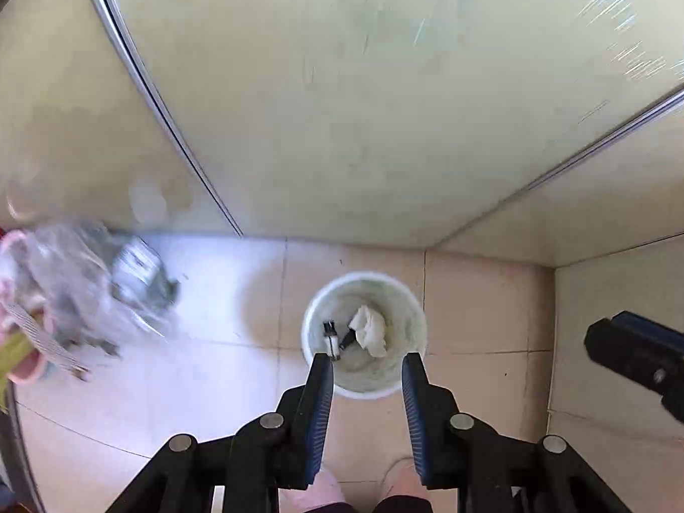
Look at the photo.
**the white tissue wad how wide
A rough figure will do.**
47 mm

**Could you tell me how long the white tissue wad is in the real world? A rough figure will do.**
75 mm

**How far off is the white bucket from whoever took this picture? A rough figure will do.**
430 mm

